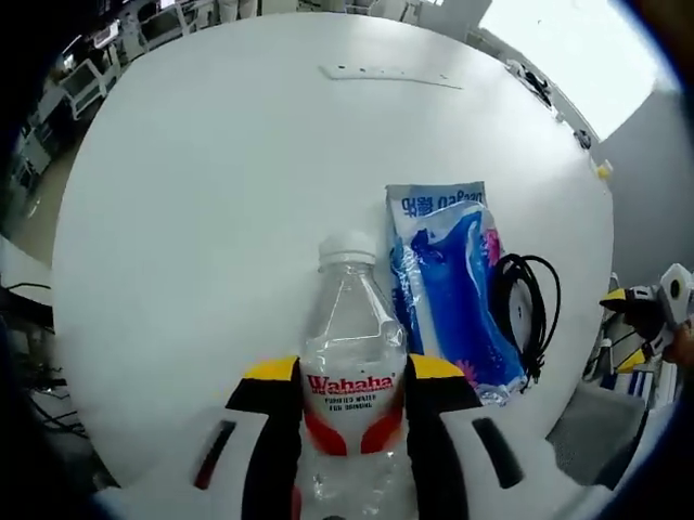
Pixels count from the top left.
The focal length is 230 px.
does the point at <538, 273> sit closer to the lens than the blue printed plastic pouch at <450, 281> does

No

From where the camera sits, does the point at <234, 263> lie nearer than the point at <364, 280>?

No

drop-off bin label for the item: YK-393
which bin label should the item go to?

YK-393

I want to know how far the round white table at <217, 194> is from the camera. (Unit: cm)

15.7

Can you see whether the point at <182, 361> or the point at <178, 160> is farther from the camera?

point at <178, 160>

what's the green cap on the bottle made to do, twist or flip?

the cap is white, not green

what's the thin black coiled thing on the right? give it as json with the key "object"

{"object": "cable"}

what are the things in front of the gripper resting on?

a white tabletop

